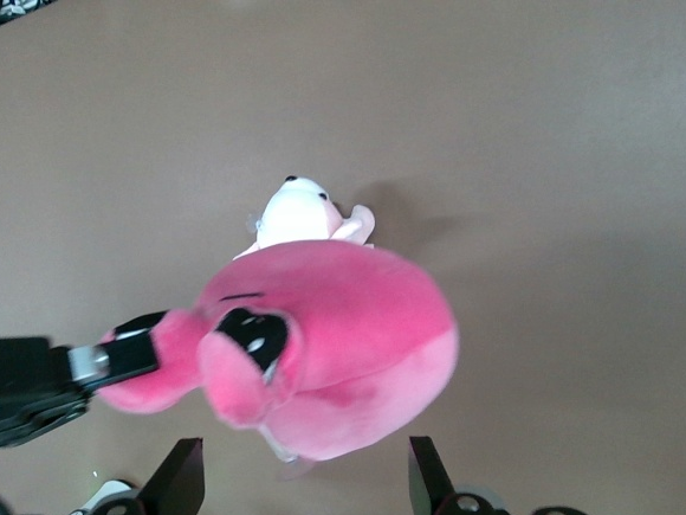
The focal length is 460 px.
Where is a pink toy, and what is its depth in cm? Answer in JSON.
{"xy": [317, 343], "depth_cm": 23.3}
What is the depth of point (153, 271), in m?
0.83
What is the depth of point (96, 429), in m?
1.00
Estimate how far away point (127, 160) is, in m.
0.81
